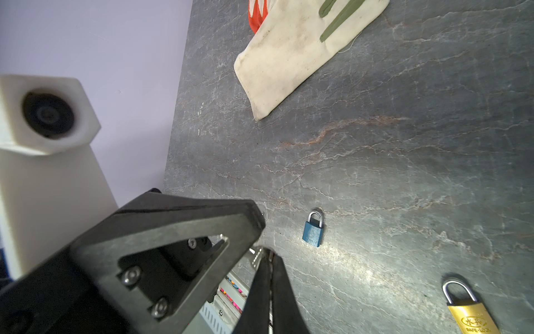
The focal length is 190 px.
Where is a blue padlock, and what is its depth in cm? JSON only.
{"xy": [312, 234], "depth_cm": 25.5}
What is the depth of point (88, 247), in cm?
8.1
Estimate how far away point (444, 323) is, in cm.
17.6
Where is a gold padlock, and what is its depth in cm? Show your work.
Pixel: (473, 319)
Opposite edges: (454, 318), (480, 302)
Size in pixels = √((480 − 454)² + (318 − 302)²) = 31 px
True size ≈ 2.5 cm
Depth = focal length × true size / size in pixels = 190 × 2.5 / 31 = 15.3 cm
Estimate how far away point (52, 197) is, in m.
0.087
